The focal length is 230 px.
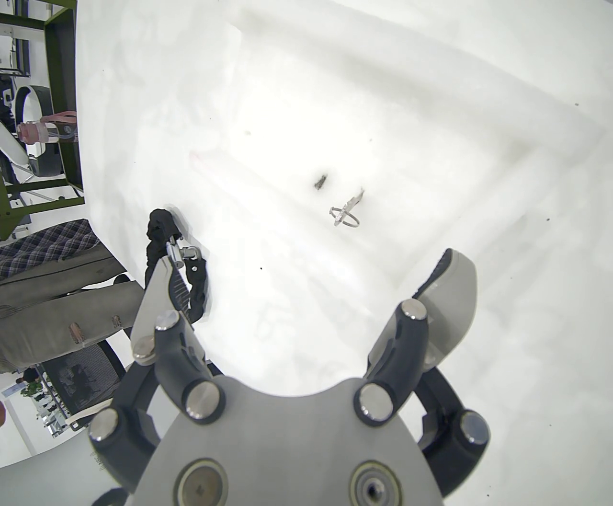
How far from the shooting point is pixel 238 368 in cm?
41.0

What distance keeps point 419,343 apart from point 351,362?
224mm

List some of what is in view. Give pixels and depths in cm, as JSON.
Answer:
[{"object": "small metal key", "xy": [347, 212], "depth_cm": 19.8}]

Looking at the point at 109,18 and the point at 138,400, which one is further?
the point at 109,18

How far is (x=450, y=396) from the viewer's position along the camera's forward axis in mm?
75

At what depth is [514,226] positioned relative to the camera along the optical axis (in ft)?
0.470

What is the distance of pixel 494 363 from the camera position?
18.0cm

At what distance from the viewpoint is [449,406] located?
72 mm

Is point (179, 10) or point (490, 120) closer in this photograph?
point (490, 120)

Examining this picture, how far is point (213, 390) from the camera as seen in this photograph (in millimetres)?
58

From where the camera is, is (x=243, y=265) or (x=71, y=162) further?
(x=71, y=162)

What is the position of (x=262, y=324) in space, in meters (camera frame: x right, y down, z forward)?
(-0.046, 0.116, 0.335)

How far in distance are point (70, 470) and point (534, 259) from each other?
0.685 meters

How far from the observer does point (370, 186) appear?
186mm

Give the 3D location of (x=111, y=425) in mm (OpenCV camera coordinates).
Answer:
(-53, 53, 63)

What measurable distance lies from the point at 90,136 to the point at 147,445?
603 millimetres

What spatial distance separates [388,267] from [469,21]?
179 millimetres

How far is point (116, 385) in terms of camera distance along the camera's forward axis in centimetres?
119.4
